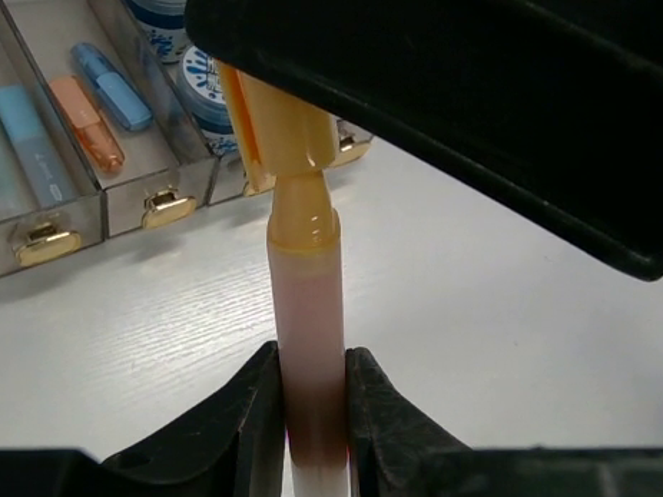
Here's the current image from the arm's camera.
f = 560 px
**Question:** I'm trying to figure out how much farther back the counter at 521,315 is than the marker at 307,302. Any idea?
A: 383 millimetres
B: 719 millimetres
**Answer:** A: 383 millimetres

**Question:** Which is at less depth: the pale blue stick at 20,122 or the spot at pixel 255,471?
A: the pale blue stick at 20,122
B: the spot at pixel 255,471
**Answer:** B: the spot at pixel 255,471

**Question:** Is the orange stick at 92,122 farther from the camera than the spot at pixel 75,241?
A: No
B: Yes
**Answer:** B: Yes

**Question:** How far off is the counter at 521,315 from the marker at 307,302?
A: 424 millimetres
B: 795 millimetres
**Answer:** A: 424 millimetres

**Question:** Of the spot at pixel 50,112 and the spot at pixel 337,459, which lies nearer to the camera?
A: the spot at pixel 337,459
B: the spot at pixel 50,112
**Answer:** A: the spot at pixel 337,459

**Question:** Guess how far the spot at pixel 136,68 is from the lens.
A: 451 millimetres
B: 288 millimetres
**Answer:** A: 451 millimetres

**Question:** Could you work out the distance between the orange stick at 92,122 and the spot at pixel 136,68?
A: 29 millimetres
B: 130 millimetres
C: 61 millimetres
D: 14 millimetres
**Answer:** C: 61 millimetres

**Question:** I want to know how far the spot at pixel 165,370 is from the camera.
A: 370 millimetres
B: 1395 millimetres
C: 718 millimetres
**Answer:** A: 370 millimetres

